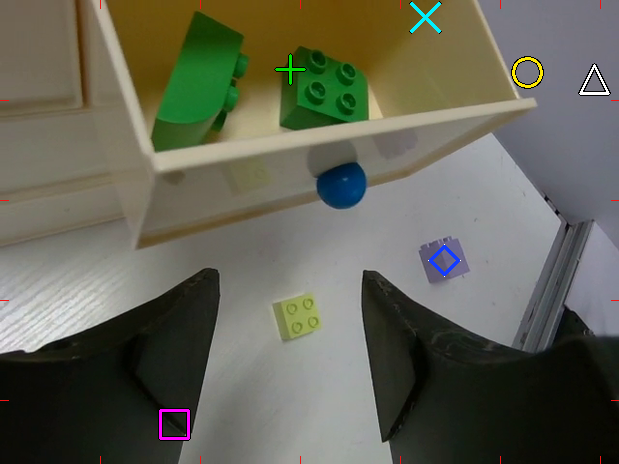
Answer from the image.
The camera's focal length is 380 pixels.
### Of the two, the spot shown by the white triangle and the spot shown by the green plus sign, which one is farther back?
The spot shown by the white triangle.

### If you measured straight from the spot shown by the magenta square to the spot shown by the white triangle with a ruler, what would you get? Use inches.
Around 24.5 in.

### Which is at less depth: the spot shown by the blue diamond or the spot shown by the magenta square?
The spot shown by the magenta square.

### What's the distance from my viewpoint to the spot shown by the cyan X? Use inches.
Around 6.6 in.

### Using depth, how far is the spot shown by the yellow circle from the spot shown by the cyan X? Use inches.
Around 18.2 in.

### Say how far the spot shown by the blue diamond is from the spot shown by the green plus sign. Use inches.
Around 11.5 in.

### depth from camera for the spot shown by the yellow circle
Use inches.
Around 20.7 in.

